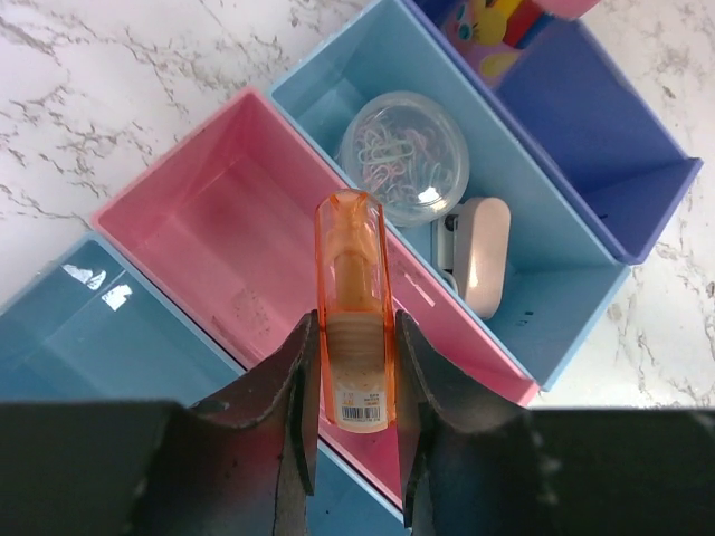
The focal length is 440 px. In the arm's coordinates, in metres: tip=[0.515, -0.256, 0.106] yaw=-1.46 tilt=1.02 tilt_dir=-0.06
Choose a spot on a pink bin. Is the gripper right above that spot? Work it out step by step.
Pink bin: pixel (215, 223)
Going straight down, the gripper lands at: (359, 324)
Offset right in the image ≈ -0.053 m
Offset up in the image ≈ 0.049 m
Image right, in the arm's axes = (cos(yaw), sin(yaw)) = (cos(-1.46), sin(-1.46)) = (0.111, -0.994)
Image up, in the arm's axes = (-sin(yaw), cos(yaw)) = (0.994, 0.111)
Move = offset right × image right + offset up × image up = -0.053 × (0.111, -0.994) + 0.049 × (0.994, 0.111) = (0.043, 0.058) m
Goal = tip + move = (0.515, -0.256) + (0.043, 0.058) = (0.558, -0.198) m
Length of the move = √(0.043² + 0.058²) = 0.072 m
Lined up (within 0.02 m)? 0.072 ≥ 0.02, so no
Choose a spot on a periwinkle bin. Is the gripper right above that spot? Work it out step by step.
Periwinkle bin: pixel (582, 122)
Going straight down, the gripper lands at: (359, 324)
Offset right in the image ≈ 0.146 m
Offset up in the image ≈ 0.114 m
Image right, in the arm's axes = (cos(yaw), sin(yaw)) = (cos(-1.46), sin(-1.46)) = (0.111, -0.994)
Image up, in the arm's axes = (-sin(yaw), cos(yaw)) = (0.994, 0.111)
Move = offset right × image right + offset up × image up = 0.146 × (0.111, -0.994) + 0.114 × (0.994, 0.111) = (0.130, -0.132) m
Goal = tip + move = (0.515, -0.256) + (0.130, -0.132) = (0.645, -0.388) m
Length of the move = √(0.130² + (-0.132)²) = 0.185 m
Lined up (within 0.02 m)? 0.185 ≥ 0.02, so no
